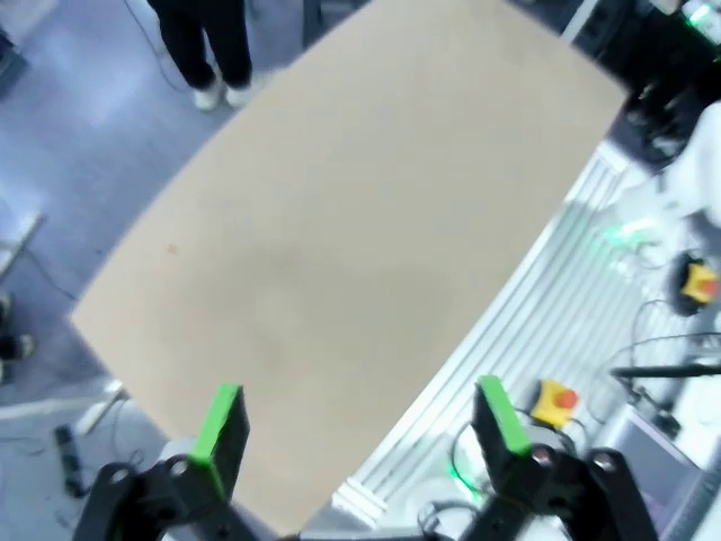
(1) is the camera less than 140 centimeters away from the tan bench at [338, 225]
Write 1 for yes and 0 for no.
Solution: 1
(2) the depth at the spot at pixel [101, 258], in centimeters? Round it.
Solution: 162
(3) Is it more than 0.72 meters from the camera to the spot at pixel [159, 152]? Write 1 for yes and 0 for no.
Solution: 1
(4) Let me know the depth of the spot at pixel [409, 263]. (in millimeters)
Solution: 694
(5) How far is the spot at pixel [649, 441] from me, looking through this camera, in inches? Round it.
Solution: 28
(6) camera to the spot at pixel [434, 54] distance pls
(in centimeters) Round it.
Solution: 77
